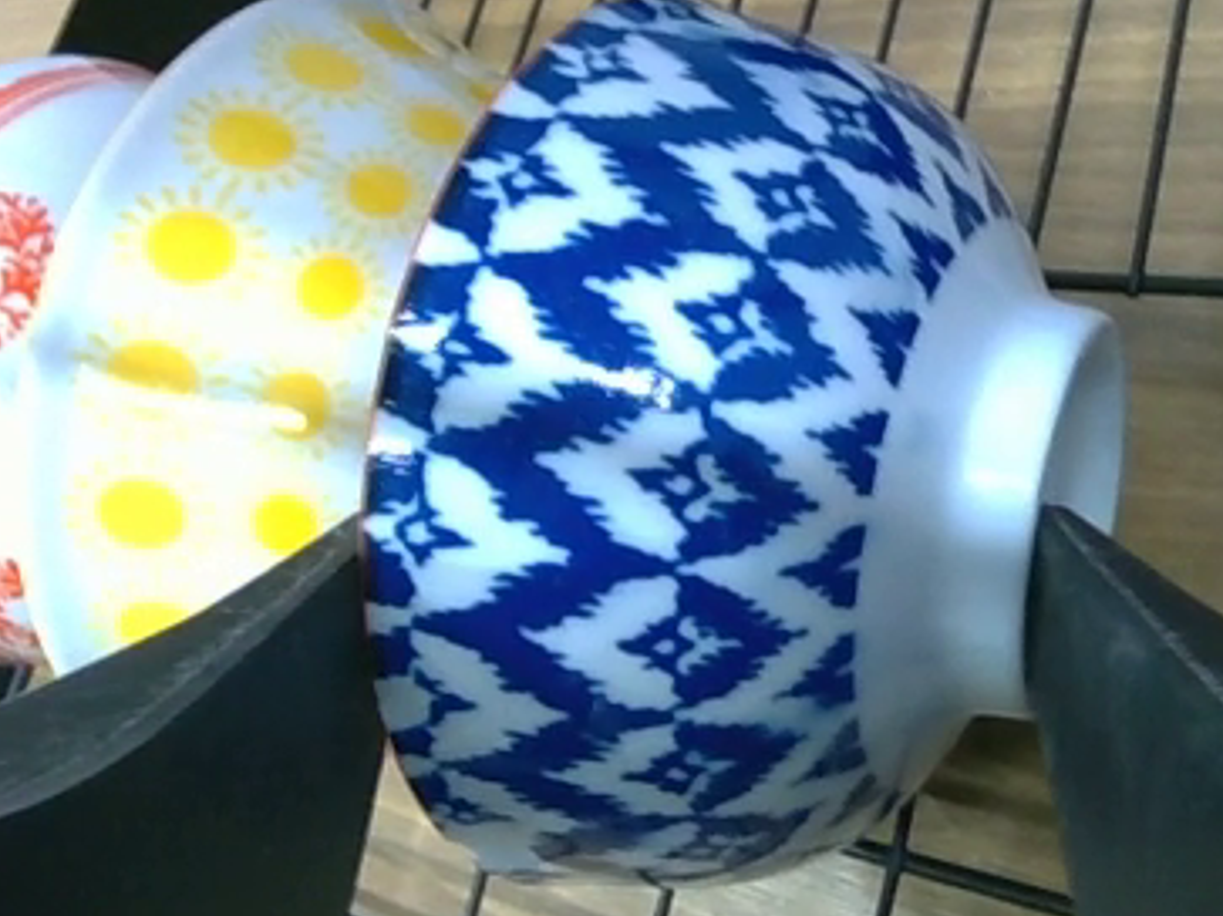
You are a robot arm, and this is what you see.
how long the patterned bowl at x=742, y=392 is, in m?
0.094
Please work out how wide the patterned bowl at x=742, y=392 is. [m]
0.066
